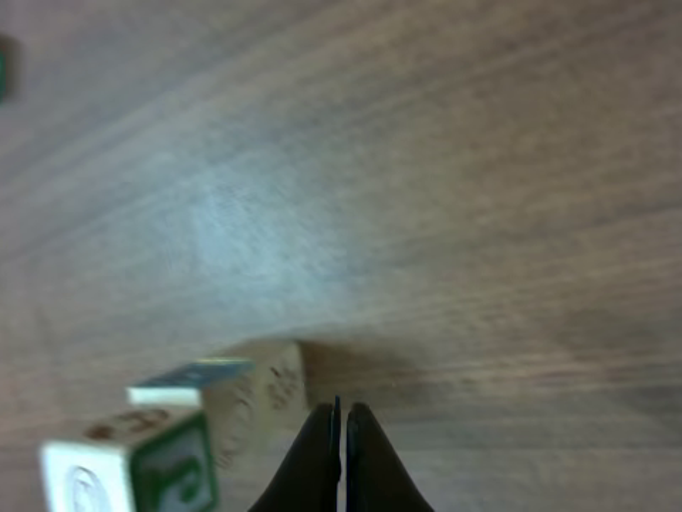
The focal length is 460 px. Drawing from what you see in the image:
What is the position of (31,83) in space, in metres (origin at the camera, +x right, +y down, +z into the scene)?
(-0.169, -0.094, 0.250)

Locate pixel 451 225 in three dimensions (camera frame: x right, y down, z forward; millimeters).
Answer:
(39, -11, 162)

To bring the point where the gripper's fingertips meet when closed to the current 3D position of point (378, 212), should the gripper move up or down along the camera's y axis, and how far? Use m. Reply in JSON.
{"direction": "up", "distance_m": 0.051}

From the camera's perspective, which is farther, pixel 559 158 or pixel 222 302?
pixel 222 302

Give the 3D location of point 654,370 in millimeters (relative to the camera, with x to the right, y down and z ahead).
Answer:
(96, 35, 140)

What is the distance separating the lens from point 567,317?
149 mm

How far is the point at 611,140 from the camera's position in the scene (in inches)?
5.54

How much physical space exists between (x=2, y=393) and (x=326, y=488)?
0.300 metres

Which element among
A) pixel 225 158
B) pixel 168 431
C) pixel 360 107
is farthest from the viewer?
pixel 225 158

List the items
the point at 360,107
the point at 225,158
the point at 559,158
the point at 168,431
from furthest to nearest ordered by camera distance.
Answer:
1. the point at 225,158
2. the point at 360,107
3. the point at 559,158
4. the point at 168,431

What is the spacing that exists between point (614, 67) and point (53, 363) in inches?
11.61

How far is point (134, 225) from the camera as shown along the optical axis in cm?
22.4

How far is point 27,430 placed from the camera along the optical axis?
270 millimetres

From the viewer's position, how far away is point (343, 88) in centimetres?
17.6

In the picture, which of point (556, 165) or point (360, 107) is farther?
point (360, 107)

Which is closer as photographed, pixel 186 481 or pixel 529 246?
pixel 186 481

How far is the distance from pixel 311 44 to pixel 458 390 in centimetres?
14.2

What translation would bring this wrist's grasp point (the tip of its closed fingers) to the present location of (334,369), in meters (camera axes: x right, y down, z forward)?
(-0.003, 0.010, 0.089)

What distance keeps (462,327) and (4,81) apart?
28.2 cm

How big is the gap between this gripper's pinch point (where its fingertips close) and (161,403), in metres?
0.071

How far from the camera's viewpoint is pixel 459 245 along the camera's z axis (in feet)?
0.529

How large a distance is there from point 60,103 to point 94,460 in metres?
0.204

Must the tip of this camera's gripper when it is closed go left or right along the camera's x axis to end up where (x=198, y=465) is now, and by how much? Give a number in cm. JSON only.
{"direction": "left", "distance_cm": 4.1}

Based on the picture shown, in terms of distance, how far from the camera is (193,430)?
0.131 metres

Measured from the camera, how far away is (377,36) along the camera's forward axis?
0.554 feet

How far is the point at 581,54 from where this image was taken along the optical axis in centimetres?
14.3

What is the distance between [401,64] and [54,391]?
0.820 ft
